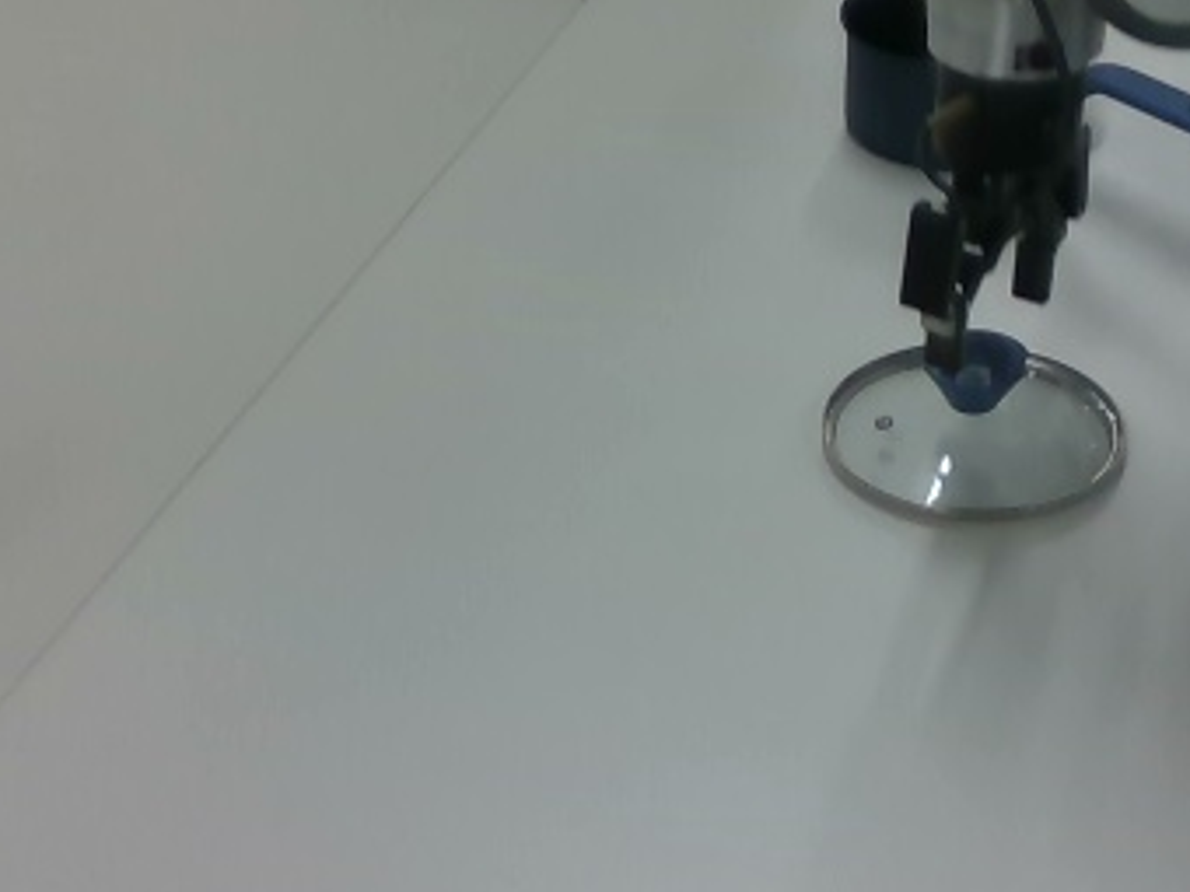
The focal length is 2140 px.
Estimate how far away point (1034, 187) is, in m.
1.123
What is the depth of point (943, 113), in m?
1.090
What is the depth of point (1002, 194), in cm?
110.6
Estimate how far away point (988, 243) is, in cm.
110.8
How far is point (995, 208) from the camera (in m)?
1.105
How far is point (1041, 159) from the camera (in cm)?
107.8
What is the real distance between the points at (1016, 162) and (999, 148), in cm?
1.2
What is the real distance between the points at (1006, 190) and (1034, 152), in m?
0.037
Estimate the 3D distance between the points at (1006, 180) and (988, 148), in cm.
3.3
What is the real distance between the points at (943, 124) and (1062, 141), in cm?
6.0
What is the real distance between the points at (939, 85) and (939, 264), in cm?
9.2
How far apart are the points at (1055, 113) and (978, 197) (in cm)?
5.7
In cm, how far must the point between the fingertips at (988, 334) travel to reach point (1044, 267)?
5.1
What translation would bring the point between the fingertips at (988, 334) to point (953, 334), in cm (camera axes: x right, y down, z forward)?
-2.9, 0.3, -4.8
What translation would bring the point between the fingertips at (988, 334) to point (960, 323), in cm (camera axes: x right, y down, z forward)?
-2.6, -0.2, -5.4
